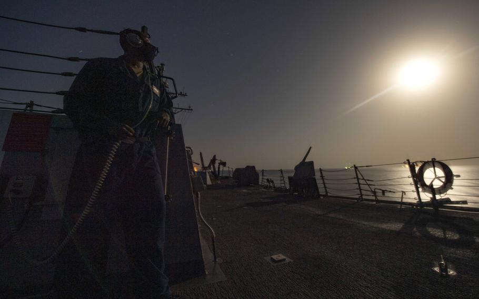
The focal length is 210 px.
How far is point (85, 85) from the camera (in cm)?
170.0
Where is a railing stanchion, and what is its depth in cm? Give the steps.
Pixel: (414, 180)
Edges: (408, 159), (421, 207)
Apparent size = √((421 - 408)² + (207 - 159)²) = 50 px
Real size ≈ 105.6 cm
Distance from the camera = focal length × real size / apparent size = 210 × 105.6 / 50 = 443.5 cm
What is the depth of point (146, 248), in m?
1.650
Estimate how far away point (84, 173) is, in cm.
168.3
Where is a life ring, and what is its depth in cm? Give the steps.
Pixel: (441, 179)
Edges: (417, 171), (453, 182)
Apparent size = √((453 - 417)² + (182 - 171)²) = 38 px
Real size ≈ 73.6 cm
Distance from the camera = focal length × real size / apparent size = 210 × 73.6 / 38 = 406.7 cm
